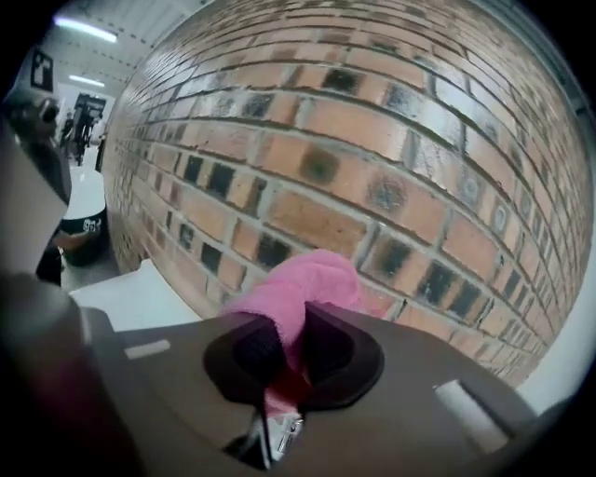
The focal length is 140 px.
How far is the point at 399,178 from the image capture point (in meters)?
0.12

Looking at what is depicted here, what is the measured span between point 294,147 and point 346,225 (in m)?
0.11

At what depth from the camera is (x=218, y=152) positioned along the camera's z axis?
17.4 centimetres

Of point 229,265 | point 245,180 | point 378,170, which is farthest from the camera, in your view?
point 229,265

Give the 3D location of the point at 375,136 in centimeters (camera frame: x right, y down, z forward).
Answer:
(8.1, -10.5, 11.9)

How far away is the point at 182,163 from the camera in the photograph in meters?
0.20

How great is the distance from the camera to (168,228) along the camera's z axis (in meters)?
0.24

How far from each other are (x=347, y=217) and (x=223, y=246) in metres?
0.17

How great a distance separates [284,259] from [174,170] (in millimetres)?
282

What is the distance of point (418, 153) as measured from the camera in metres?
0.11

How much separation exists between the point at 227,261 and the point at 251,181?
121 millimetres

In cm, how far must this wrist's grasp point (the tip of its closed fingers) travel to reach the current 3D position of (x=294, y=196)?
10.8

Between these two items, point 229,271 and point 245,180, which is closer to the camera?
point 245,180

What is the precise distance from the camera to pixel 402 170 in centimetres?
11.7

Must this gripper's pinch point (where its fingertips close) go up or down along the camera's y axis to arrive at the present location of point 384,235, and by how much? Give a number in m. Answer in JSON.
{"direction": "up", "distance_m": 0.054}

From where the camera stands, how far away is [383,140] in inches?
4.63

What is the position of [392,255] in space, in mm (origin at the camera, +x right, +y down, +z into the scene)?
(100, 21, 133)

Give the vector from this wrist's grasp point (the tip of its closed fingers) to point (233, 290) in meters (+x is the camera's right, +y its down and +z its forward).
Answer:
(-0.097, 0.033, 0.095)

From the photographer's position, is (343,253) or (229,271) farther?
(229,271)

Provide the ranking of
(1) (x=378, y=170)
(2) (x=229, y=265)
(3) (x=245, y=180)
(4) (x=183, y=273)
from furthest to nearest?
1. (4) (x=183, y=273)
2. (2) (x=229, y=265)
3. (3) (x=245, y=180)
4. (1) (x=378, y=170)

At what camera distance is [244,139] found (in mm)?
160

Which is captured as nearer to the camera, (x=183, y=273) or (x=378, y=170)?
(x=378, y=170)

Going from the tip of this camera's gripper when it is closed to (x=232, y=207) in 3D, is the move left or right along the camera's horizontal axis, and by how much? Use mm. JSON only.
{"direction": "left", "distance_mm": 84}

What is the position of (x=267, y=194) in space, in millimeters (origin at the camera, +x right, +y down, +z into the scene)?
(-37, -50, 162)

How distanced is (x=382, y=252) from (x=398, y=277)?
1.39 inches

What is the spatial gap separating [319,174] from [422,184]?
0.11m

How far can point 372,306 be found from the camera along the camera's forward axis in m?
0.15
